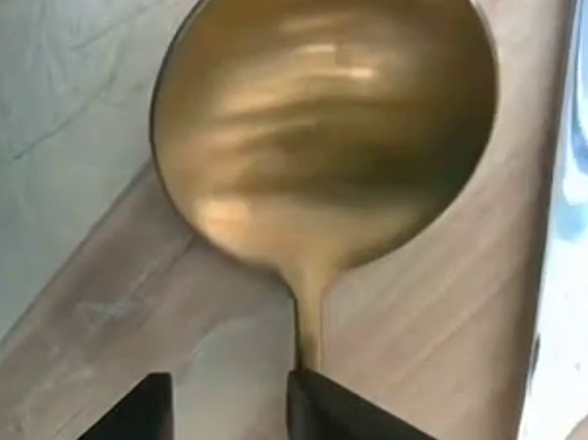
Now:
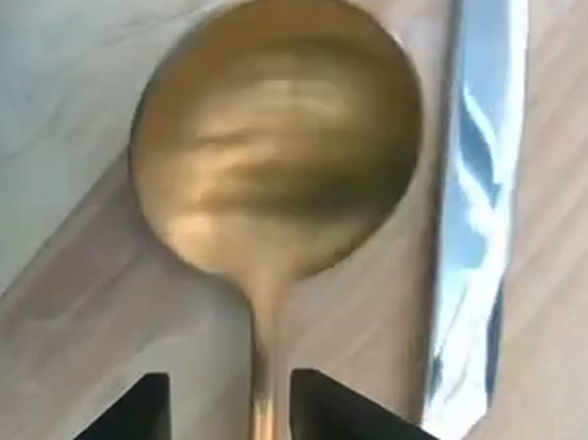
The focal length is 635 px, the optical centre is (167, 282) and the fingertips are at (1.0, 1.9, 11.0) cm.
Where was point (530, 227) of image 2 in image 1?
out of view
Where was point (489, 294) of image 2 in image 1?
out of view
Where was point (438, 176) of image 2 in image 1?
[551, 143]
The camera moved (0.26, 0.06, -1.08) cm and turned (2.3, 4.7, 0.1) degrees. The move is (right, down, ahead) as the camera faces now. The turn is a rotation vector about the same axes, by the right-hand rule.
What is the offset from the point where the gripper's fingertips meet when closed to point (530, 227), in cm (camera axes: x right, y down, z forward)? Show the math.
Match in image 1: out of view, so can't triangulate
Depth by eye ≈ 12.0 cm
Right of the camera = (x - centre x) · depth / focal length = (530 - 167) · 12.0 / 635 = 6.9 cm
Down from the camera = (y - centre y) · depth / focal length = (227 - 282) · 12.0 / 635 = -1.0 cm
From the fingertips = (right, down, depth) - fingertips = (6.9, -1.0, 12.0) - (1.0, 1.9, 11.0) = (5.9, -2.9, 1.0) cm
Between the fingers? no
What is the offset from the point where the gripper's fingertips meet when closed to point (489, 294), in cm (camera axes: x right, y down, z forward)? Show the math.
Match in image 1: out of view, so can't triangulate
Depth by eye ≈ 12.0 cm
Right of the camera = (x - centre x) · depth / focal length = (489 - 167) · 12.0 / 635 = 6.1 cm
Down from the camera = (y - centre y) · depth / focal length = (294 - 282) · 12.0 / 635 = 0.2 cm
From the fingertips = (right, down, depth) - fingertips = (6.1, 0.2, 12.0) - (1.0, 1.9, 11.0) = (5.1, -1.7, 1.0) cm
Between the fingers? no
